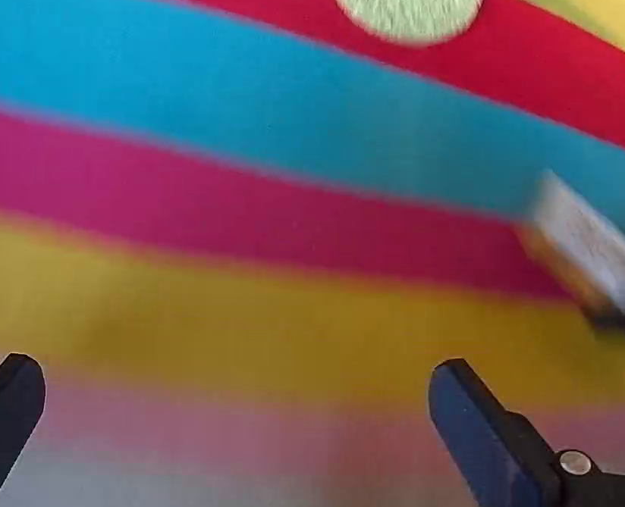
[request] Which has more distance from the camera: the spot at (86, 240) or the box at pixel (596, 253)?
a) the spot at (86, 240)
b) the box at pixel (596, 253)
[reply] b
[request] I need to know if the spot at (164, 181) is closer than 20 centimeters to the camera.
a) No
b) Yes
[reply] b
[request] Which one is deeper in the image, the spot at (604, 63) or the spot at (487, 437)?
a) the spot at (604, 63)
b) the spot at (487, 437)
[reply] a
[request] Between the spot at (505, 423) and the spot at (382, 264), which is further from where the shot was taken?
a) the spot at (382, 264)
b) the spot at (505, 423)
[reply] a
